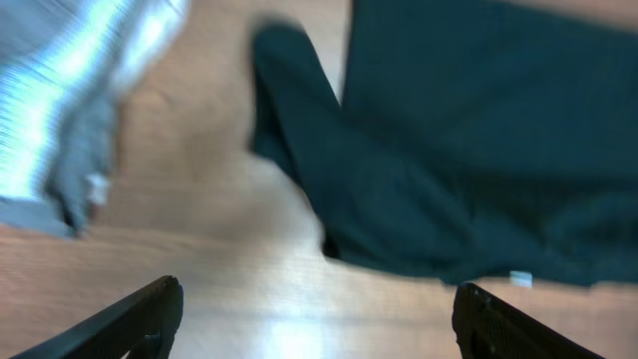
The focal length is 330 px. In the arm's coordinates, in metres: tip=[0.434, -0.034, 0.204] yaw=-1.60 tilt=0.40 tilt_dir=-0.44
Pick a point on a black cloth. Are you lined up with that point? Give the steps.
Black cloth: pixel (464, 170)
Going straight down, the gripper lands at: (280, 195)
Gap right in the picture ~ 0.189 m
Gap up in the picture ~ 0.025 m
Picture right, in the arm's axes = (cos(yaw), sin(yaw)) = (cos(-1.60), sin(-1.60)) = (-0.029, -1.000)
Picture up, in the arm's axes = (-sin(yaw), cos(yaw)) = (1.000, -0.029)
Move = gap right * picture right + gap up * picture up = 0.189 * (-0.029, -1.000) + 0.025 * (1.000, -0.029) = (0.020, -0.190) m
Target = tip + move = (0.434, -0.034) + (0.020, -0.190) = (0.454, -0.224) m
Distance to move = sqrt(0.020**2 + (-0.190)**2) = 0.191 m
Lined up (within 0.02 m)? 0.191 >= 0.02, so no
